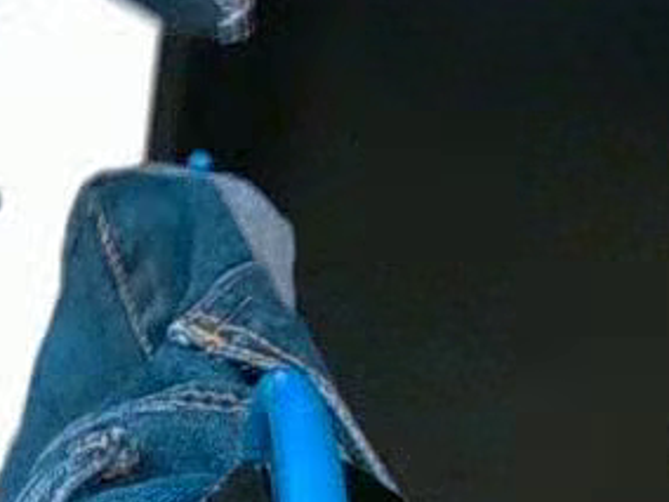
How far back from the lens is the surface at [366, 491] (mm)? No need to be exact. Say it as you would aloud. Ninety-two millimetres.
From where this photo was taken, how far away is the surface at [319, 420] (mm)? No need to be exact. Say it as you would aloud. Ninety-six millimetres.
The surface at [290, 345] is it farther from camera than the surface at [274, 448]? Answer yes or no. Yes.
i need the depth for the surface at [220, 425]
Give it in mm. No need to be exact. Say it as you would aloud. One hundred twenty-one millimetres.
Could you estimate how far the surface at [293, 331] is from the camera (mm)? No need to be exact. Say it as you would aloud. One hundred sixty-six millimetres.
